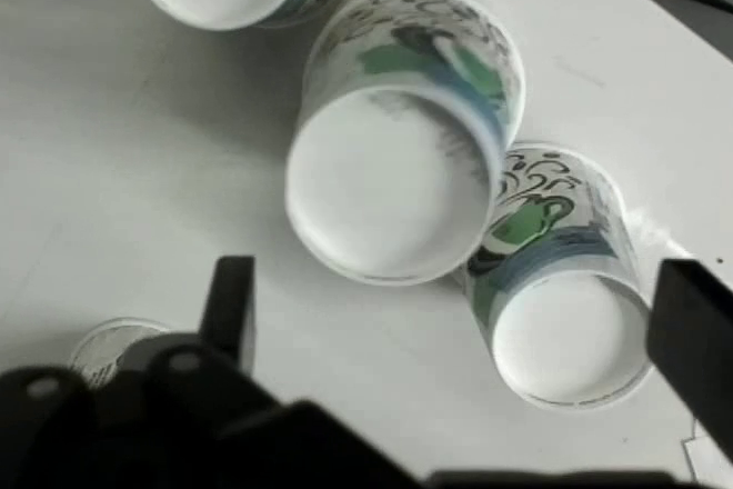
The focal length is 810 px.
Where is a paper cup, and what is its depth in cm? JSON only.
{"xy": [552, 277], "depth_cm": 28.8}
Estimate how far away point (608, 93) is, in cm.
37.4
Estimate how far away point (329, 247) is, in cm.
26.5
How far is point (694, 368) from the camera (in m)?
0.144
